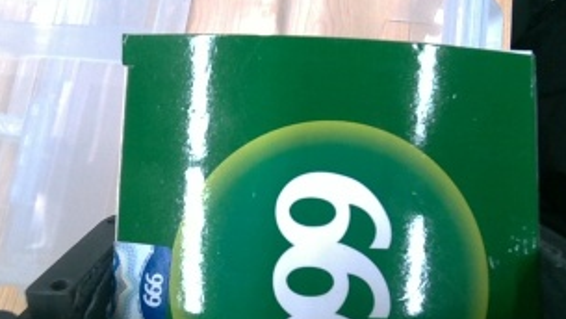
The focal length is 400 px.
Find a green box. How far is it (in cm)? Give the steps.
Position in the image: (327, 299)
Edge pixels: (117, 231), (537, 231)
Apparent size = 537 - 117 = 420 px
Real size ≈ 7.6 cm
Depth = focal length · real size / apparent size = 400 · 7.6 / 420 = 7.2 cm
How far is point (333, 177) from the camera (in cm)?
7.2
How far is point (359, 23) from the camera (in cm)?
29.4
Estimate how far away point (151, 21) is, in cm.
30.8
